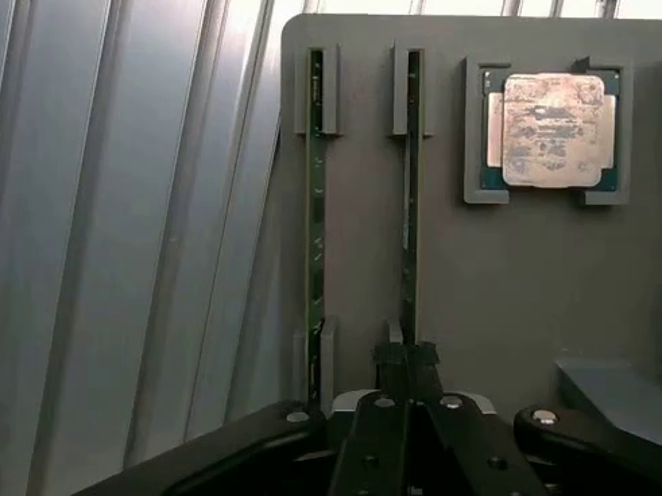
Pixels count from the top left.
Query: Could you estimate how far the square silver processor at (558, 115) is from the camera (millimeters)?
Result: 201
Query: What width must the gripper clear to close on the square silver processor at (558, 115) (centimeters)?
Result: 4.3
